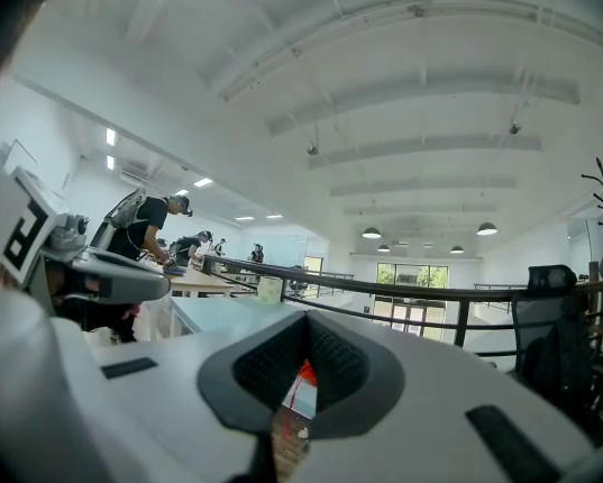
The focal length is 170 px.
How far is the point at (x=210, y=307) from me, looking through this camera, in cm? Looks like 85.7 cm.
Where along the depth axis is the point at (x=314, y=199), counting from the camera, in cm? The point at (x=314, y=199) sits about 471.8 cm away.
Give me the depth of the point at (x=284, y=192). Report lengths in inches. 144.9 in from the camera.
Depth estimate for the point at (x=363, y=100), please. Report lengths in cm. About 197.1 cm.
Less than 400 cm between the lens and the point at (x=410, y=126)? yes
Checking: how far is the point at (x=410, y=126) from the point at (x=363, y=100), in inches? Looks like 44.2 in.
